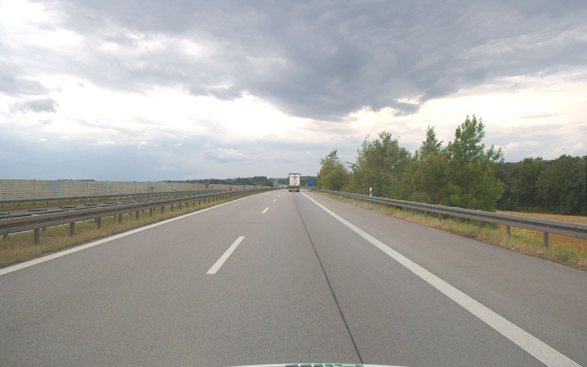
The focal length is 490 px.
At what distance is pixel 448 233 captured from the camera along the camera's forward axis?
15586 mm

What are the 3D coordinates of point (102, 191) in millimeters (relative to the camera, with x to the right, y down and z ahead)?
(-22139, 1218, 55828)

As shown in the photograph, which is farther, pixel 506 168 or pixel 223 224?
pixel 506 168

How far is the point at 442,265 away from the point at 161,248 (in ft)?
20.6

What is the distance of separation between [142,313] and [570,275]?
7008 millimetres

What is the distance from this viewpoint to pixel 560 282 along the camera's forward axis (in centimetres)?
784

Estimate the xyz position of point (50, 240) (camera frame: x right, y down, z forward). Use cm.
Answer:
(-633, 147, 1259)

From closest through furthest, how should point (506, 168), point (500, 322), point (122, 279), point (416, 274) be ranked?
1. point (500, 322)
2. point (122, 279)
3. point (416, 274)
4. point (506, 168)

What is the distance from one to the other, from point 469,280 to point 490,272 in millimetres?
1053

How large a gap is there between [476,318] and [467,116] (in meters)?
30.4

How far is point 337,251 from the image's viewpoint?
36.9ft

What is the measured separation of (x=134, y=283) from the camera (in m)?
7.57

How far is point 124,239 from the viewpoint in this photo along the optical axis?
44.1 ft

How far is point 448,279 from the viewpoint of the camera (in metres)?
8.12

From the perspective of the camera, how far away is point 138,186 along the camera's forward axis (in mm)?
67844

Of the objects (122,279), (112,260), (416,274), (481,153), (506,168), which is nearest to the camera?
(122,279)

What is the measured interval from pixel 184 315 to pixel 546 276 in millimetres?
6083

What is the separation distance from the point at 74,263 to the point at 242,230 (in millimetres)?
7217

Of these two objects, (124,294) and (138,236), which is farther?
(138,236)

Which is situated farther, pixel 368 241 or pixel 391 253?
pixel 368 241

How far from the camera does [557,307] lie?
6.22 meters

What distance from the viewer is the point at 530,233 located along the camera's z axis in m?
14.9

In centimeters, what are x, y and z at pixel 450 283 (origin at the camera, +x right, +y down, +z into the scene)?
(238, 152, 771)
